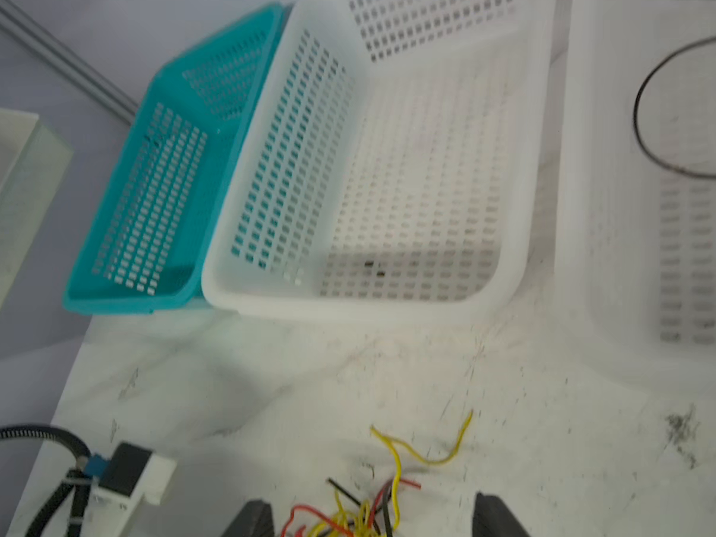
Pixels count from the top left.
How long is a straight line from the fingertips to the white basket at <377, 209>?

It's 33.2 centimeters.

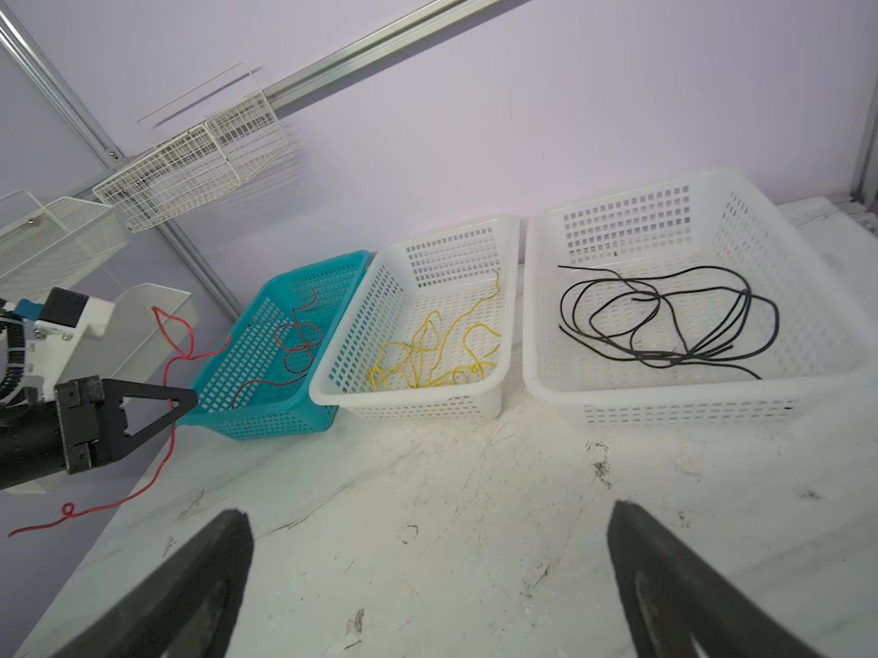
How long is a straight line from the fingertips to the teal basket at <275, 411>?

It's 45.0 centimeters.

